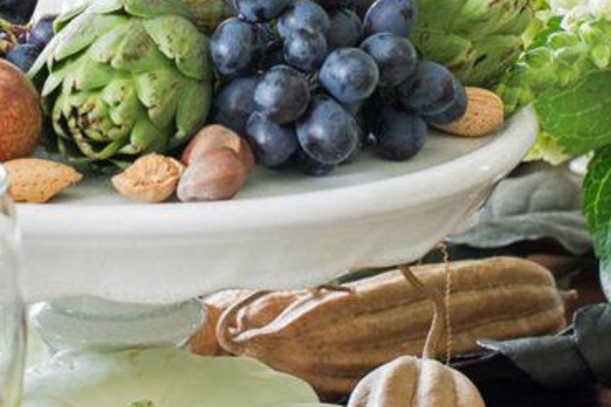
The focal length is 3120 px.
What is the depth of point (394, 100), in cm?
115.2
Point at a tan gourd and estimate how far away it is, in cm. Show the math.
Location: (388, 316)
Edge pixels: (219, 343), (557, 293)
Span in pixels = sqrt((557 - 219)^2 + (343 - 293)^2) = 342 px
Real span ≈ 14.8 cm
Depth = focal length * real span / span in pixels = 3120 * 14.8 / 342 = 135.0 cm
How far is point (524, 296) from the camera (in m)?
1.388
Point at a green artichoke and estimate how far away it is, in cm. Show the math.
Location: (125, 78)
Edge pixels: (52, 126), (199, 28)
Span in pixels = sqrt((199 - 52)^2 + (126 - 28)^2) = 177 px
Real span ≈ 6.3 cm
Depth = focal length * real span / span in pixels = 3120 * 6.3 / 177 = 111.1 cm
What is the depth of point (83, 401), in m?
1.169
